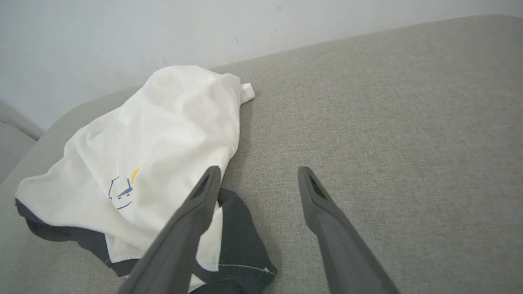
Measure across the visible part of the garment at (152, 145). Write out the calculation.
True span: about 22.5 cm
Edges: (73, 227), (222, 75)
Span in the image = sqrt((222 - 73)^2 + (227 - 75)^2) = 213 px
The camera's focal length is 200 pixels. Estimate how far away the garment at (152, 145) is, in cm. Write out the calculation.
Depth = focal length * true span / span in the image = 200 * 22.5 / 213 = 21.1 cm
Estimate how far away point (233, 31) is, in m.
0.51
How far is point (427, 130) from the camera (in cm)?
19.1
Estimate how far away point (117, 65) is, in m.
0.60
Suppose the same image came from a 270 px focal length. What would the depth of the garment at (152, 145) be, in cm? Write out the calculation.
Depth = focal length * true span / span in the image = 270 * 22.5 / 213 = 28.5 cm
